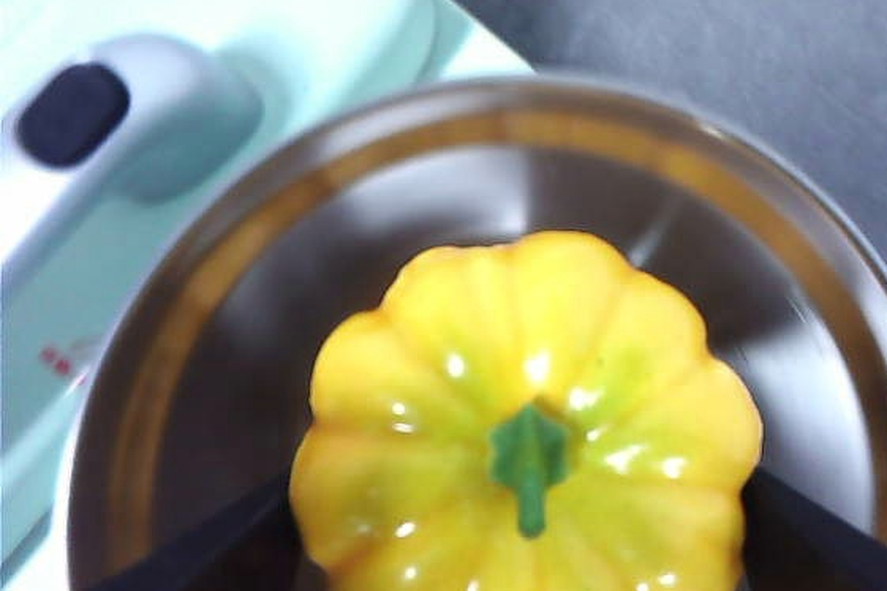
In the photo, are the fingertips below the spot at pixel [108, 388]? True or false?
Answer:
true
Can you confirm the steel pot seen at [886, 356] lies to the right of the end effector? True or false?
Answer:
true
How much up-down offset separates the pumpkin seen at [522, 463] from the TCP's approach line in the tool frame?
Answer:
up by 1.5 cm
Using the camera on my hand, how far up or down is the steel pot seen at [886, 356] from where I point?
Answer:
up by 2.3 cm
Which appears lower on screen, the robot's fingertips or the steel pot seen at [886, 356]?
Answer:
the robot's fingertips
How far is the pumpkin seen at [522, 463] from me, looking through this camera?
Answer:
10.3 cm
